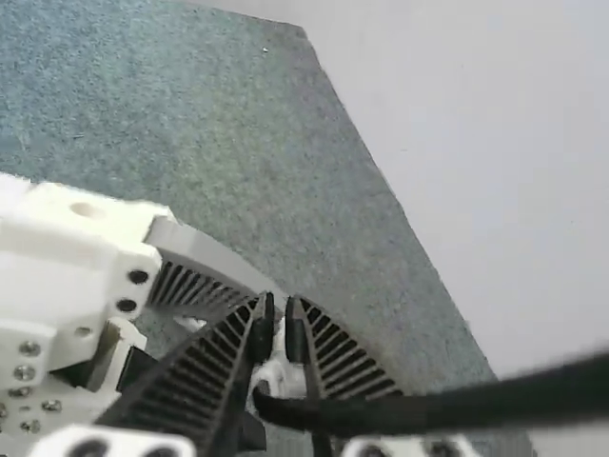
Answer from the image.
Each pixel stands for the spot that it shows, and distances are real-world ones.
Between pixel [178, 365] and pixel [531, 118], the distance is fifty centimetres.
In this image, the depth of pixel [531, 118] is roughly forty-eight centimetres.
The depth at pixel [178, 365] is nine centimetres.
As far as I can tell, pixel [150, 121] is forty-seven centimetres from the camera.
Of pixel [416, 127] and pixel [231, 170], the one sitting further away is pixel [416, 127].
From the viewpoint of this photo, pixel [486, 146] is fifty-two centimetres away.
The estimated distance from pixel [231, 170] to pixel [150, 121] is ten centimetres.
